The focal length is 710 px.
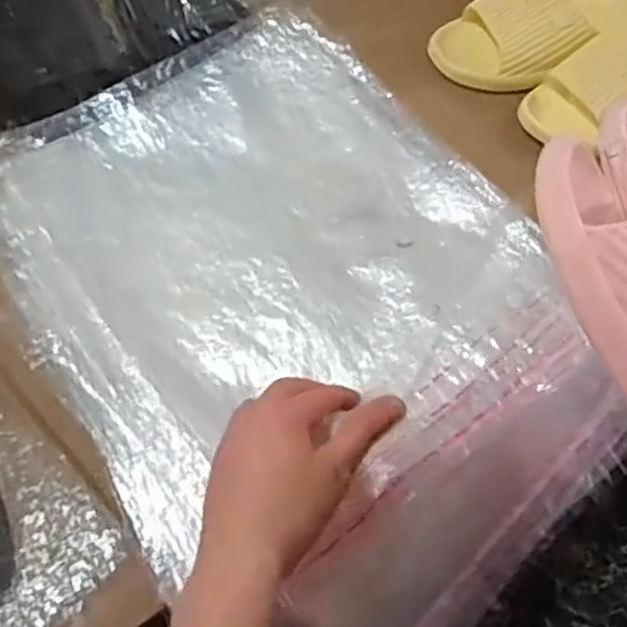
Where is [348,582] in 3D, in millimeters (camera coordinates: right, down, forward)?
(23, 165, 460)

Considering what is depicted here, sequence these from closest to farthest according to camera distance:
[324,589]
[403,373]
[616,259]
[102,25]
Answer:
[616,259], [324,589], [403,373], [102,25]

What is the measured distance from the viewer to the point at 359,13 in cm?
78.3

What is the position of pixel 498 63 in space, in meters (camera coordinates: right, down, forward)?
(0.173, -0.235, 0.635)

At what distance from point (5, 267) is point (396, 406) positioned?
1.094 ft

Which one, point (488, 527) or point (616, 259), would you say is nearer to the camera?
point (616, 259)

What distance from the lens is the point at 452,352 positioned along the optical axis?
19.89 inches

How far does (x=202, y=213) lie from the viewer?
59.1 centimetres

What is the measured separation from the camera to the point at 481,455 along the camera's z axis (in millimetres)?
474

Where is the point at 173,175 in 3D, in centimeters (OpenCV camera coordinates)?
(-11.6, -11.6, 61.0)

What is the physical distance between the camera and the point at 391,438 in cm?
47.8

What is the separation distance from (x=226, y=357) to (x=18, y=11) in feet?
1.16

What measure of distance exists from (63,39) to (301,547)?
48.4 centimetres

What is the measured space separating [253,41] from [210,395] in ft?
1.11

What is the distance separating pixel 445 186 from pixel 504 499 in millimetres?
247

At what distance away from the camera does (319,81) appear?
2.096ft

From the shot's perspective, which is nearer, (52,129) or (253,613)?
(253,613)

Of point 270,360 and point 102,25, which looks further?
point 102,25

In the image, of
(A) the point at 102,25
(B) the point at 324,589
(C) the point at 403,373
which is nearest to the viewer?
(B) the point at 324,589

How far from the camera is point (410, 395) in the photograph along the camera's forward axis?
495 mm

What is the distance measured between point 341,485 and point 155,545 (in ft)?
0.49

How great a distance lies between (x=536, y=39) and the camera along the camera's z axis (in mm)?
621

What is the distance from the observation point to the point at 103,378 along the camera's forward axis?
1.708 feet
